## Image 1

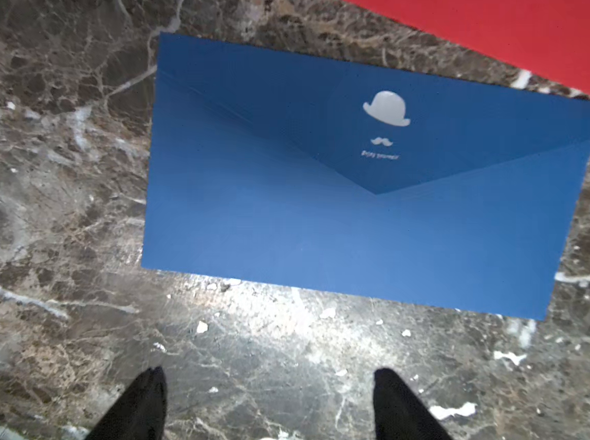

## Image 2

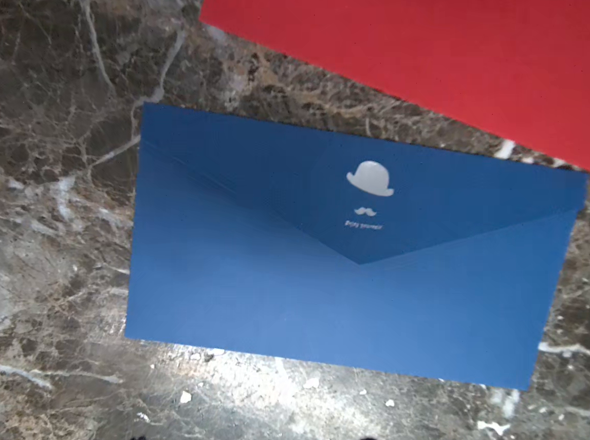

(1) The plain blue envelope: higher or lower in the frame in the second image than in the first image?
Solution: Lower.
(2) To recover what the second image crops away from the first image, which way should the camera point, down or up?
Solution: Down.
